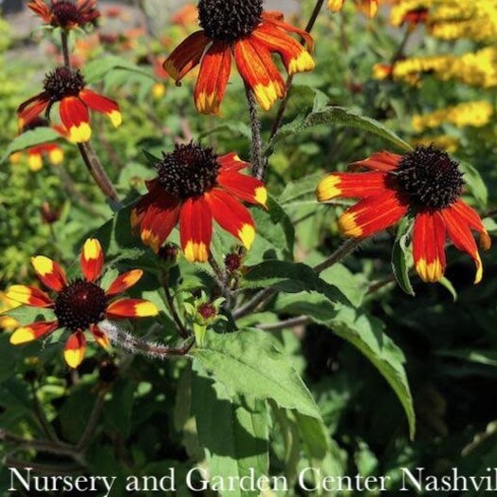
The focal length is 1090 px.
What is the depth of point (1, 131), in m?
0.585
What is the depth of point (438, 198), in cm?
40.8
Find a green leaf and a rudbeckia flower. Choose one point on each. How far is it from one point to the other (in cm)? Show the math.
Green leaf: at (341, 120), depth ≈ 42.3 cm
Rudbeckia flower: at (414, 197), depth ≈ 40.9 cm
Offset in the image plane ≈ 4.0 cm
Depth offset = 42.3 - 40.9 = 1.4 cm
Straight-line distance = sqrt(offset in the image plane^2 + depth offset^2) = sqrt(4.0^2 + 1.4^2) = 4.2 cm
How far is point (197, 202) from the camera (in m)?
0.408
